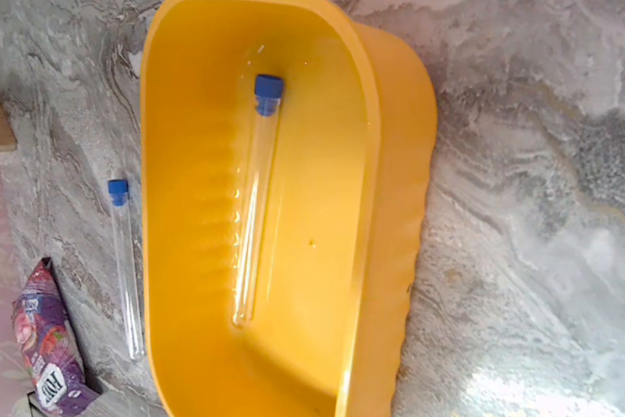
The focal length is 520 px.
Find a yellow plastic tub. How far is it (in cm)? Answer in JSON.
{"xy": [275, 391], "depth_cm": 34.9}
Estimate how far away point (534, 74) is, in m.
0.21
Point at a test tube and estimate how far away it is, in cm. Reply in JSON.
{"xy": [270, 86], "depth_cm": 29.4}
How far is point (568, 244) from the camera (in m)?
0.21
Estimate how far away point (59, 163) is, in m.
0.55
